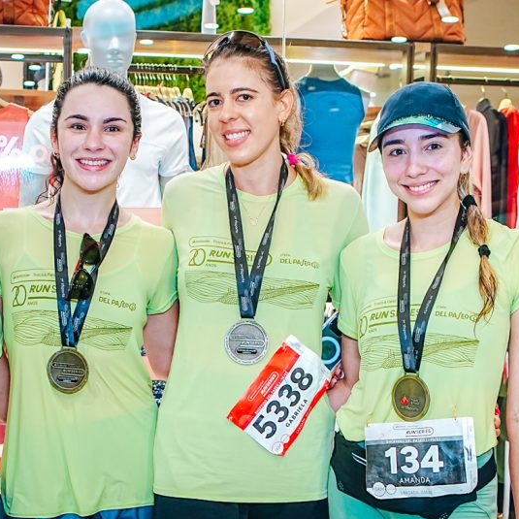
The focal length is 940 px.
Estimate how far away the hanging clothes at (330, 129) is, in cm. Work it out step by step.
Edges: (337, 77), (344, 182)
Actual span ≈ 36.3 cm
Apparent span = √((344 - 337)² + (182 - 77)²) = 105 px
Distance = focal length · actual span / apparent span = 940 · 36.3 / 105 = 325.0 cm
